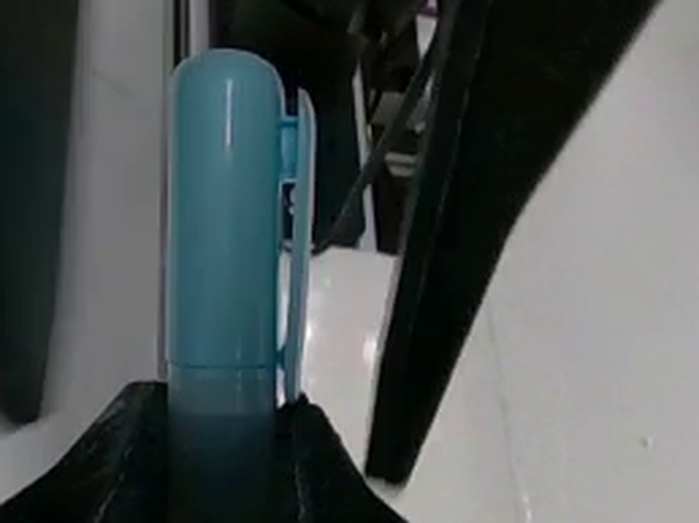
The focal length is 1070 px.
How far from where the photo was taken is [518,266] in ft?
1.743

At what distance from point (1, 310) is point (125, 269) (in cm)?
33.1

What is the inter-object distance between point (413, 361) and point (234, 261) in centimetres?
2.6

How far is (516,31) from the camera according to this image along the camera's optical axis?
3.82 inches

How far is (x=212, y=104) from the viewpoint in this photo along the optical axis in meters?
0.133

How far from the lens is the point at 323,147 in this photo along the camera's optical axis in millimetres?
502

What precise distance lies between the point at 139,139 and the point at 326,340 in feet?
0.410

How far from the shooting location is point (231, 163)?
13.3 centimetres

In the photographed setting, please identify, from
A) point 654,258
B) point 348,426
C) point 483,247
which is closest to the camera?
point 483,247

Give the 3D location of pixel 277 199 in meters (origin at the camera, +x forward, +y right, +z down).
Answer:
(0.135, -0.009, -0.008)

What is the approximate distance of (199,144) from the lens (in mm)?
132

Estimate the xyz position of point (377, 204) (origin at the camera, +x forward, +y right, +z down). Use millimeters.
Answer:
(507, 13, -26)

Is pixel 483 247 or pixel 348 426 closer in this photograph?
pixel 483 247

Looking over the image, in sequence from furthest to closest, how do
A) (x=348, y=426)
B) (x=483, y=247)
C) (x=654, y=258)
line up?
(x=654, y=258) > (x=348, y=426) > (x=483, y=247)

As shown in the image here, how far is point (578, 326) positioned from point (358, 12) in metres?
0.191

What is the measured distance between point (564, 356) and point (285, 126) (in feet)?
1.310

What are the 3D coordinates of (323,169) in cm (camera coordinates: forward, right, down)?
(49.8, -1.3, -4.2)

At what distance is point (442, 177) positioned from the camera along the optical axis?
0.360 feet

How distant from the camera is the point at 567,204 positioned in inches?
22.11

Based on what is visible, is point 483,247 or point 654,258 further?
point 654,258

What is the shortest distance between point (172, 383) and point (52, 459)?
291 mm

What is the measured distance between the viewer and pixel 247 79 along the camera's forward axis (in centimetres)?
13.4
